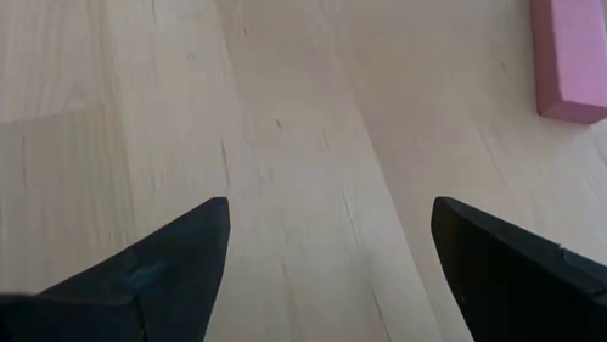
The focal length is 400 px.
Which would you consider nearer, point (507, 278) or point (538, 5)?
point (507, 278)

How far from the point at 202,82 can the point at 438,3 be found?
11.6 cm

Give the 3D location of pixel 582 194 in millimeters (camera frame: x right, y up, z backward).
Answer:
(112, -9, -160)

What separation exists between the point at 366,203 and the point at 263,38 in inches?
3.30

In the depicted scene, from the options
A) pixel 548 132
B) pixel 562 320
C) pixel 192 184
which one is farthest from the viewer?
pixel 548 132

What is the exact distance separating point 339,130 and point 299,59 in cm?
3.7

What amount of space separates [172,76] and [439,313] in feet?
0.448

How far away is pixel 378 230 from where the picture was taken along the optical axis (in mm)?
148

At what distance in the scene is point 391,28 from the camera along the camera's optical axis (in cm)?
17.8

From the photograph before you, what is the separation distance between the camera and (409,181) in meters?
0.155

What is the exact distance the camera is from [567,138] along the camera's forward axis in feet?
0.550

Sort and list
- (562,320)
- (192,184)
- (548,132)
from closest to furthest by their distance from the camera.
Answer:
(562,320), (192,184), (548,132)

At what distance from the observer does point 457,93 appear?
170 mm

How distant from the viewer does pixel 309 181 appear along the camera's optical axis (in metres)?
0.152

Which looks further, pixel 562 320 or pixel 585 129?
pixel 585 129

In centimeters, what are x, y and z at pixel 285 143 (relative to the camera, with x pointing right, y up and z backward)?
(-0.7, 1.1, -15.6)

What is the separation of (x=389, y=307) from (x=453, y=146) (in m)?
0.068

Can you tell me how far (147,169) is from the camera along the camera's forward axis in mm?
148

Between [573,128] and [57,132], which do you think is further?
[573,128]

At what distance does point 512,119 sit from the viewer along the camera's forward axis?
0.168 m

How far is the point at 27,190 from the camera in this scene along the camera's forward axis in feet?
0.463

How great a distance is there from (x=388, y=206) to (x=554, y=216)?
0.066 metres

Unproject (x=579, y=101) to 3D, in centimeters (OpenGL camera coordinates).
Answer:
(11.0, 2.8, -15.8)
